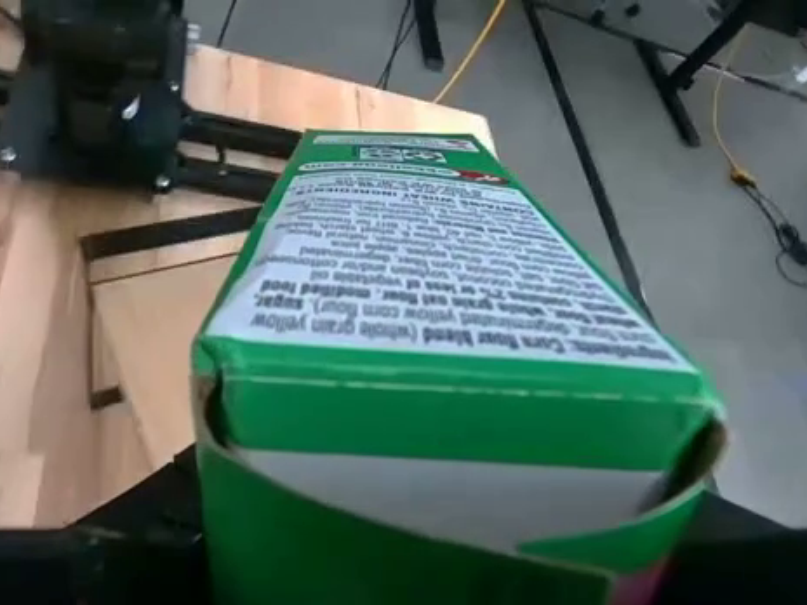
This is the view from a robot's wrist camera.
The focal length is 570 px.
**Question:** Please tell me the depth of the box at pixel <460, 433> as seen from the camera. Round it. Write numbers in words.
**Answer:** five centimetres

